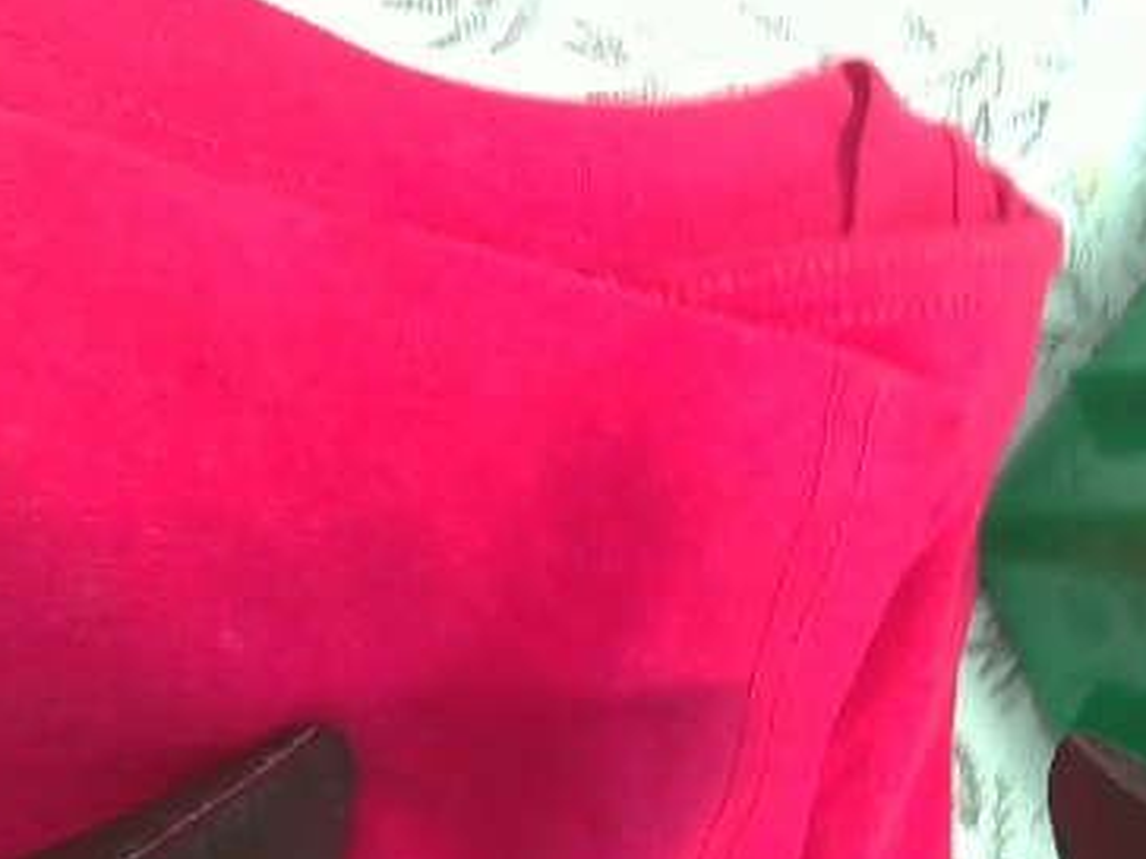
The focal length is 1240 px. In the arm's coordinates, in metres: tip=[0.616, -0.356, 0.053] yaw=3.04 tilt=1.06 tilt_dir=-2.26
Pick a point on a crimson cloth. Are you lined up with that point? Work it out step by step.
Crimson cloth: at (206, 377)
Going straight down, the gripper lands at: (608, 742)
Error right in the picture ~ -0.049 m
Error up in the picture ~ 0.043 m
Picture right, in the arm's axes = (cos(yaw), sin(yaw)) = (cos(3.04), sin(3.04)) = (-0.995, 0.101)
Picture up, in the arm's axes = (-sin(yaw), cos(yaw)) = (-0.101, -0.995)
Move = error right * picture right + error up * picture up = -0.049 * (-0.995, 0.101) + 0.043 * (-0.101, -0.995) = (0.044, -0.048) m
New position = tip + move = (0.616, -0.356) + (0.044, -0.048) = (0.660, -0.404) m
Length of the move = sqrt(0.044**2 + (-0.048)**2) = 0.065 m
Lined up (within 0.02 m)? 0.065 >= 0.02, so no
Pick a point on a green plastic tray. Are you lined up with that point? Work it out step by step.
Green plastic tray: at (1141, 500)
Going straight down, the gripper lands at: (608, 742)
Error right in the picture ~ 0.100 m
Error up in the picture ~ 0.032 m
Picture right, in the arm's axes = (cos(yaw), sin(yaw)) = (cos(3.04), sin(3.04)) = (-0.995, 0.101)
Picture up, in the arm's axes = (-sin(yaw), cos(yaw)) = (-0.101, -0.995)
Move = error right * picture right + error up * picture up = 0.100 * (-0.995, 0.101) + 0.032 * (-0.101, -0.995) = (-0.103, -0.022) m
New position = tip + move = (0.616, -0.356) + (-0.103, -0.022) = (0.513, -0.378) m
Length of the move = sqrt((-0.103)**2 + (-0.022)**2) = 0.105 m
Lined up (within 0.02 m)? 0.105 >= 0.02, so no
